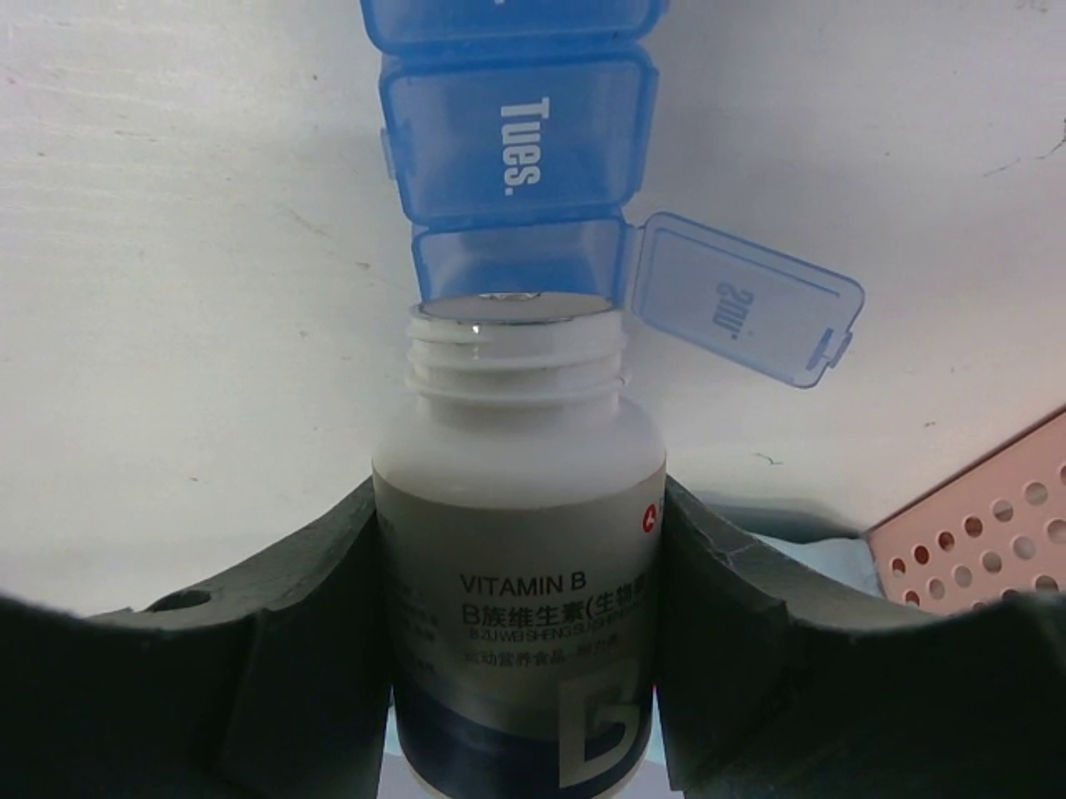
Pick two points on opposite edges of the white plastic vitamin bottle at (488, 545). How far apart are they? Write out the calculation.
Real size ≈ 4.5 cm
Edge pixels: (383, 545), (657, 545)
Size in the image = 657 - 383 = 274 px
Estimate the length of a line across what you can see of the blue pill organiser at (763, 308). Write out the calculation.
Real size ≈ 7.0 cm
Edge pixels: (435, 229), (850, 328)
Size in the image = sqrt((850 - 435)^2 + (328 - 229)^2) = 427 px
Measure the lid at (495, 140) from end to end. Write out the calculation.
Real size ≈ 3.9 cm
Edge pixels: (387, 146), (648, 132)
Size in the image = sqrt((648 - 387)^2 + (146 - 132)^2) = 261 px
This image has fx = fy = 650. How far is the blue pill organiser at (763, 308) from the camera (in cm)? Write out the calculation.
Depth = focal length * real size / size in the image = 650 * 7.0 / 427 = 10.7 cm
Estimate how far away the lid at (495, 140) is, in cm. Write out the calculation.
Depth = focal length * real size / size in the image = 650 * 3.9 / 261 = 9.7 cm
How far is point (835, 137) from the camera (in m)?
0.13
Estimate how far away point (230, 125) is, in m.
0.11
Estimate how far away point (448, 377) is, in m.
0.10
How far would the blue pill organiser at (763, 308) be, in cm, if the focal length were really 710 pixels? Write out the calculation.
Depth = focal length * real size / size in the image = 710 * 7.0 / 427 = 11.6 cm
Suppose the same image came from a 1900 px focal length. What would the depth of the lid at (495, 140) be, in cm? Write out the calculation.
Depth = focal length * real size / size in the image = 1900 * 3.9 / 261 = 28.4 cm
